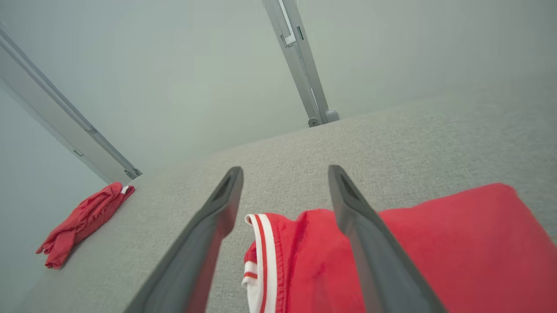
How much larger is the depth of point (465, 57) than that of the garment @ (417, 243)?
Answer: 38.7 cm
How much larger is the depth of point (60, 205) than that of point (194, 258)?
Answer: 78.0 cm
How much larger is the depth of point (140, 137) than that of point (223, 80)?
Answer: 26.3 cm
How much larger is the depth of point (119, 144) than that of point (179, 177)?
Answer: 56.0 cm
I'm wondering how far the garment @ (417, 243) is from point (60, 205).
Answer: 121.5 cm
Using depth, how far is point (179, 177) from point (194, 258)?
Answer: 45.4 cm
